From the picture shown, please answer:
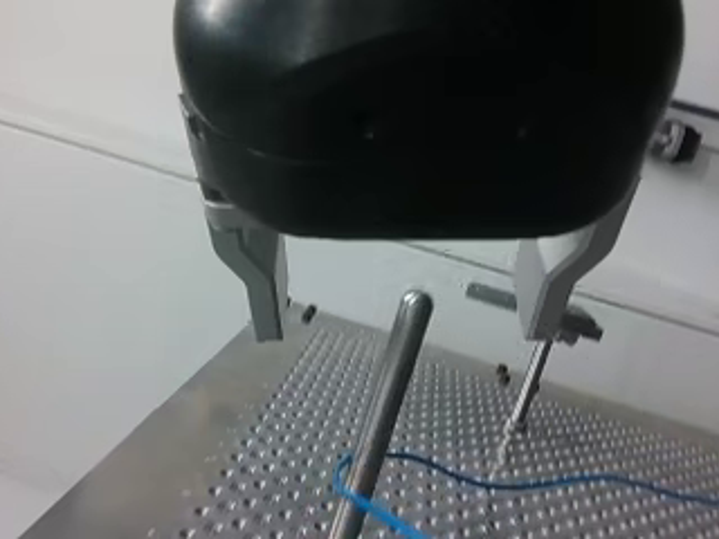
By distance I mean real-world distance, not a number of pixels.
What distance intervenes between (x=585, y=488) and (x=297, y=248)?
78.2cm

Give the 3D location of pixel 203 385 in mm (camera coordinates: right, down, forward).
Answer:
(-111, 83, 483)

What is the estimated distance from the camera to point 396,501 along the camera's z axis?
1.327 ft

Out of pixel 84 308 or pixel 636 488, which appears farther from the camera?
pixel 84 308

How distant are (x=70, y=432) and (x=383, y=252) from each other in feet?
2.375

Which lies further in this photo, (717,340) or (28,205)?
(28,205)

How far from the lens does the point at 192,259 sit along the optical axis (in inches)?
48.73

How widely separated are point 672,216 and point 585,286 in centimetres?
25.3

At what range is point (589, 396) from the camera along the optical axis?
0.712 m

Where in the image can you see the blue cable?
[497,483]

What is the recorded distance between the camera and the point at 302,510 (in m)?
0.372

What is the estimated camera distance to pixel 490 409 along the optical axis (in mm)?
594

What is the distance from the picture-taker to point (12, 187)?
125.5 centimetres

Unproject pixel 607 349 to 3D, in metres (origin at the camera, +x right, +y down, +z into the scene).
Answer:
(0.417, 0.134, 1.148)

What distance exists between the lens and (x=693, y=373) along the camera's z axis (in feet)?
3.743

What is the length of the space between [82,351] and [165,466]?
3.372ft

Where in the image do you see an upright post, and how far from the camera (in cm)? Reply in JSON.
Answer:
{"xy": [387, 414], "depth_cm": 24.4}

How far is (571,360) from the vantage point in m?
1.157

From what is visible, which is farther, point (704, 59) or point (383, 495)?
point (704, 59)
